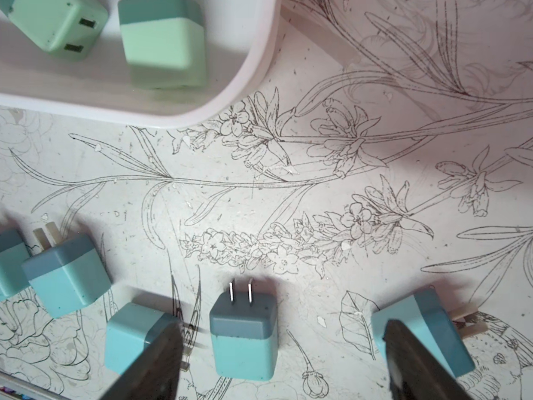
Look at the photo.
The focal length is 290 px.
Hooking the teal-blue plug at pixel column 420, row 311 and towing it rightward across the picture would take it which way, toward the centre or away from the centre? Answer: away from the centre
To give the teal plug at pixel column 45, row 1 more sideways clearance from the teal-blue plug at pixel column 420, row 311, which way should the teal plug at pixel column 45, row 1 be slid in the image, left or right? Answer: left
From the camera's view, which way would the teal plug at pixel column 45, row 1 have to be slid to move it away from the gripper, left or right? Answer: left
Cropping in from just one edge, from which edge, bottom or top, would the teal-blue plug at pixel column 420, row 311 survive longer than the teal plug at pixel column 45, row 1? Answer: top
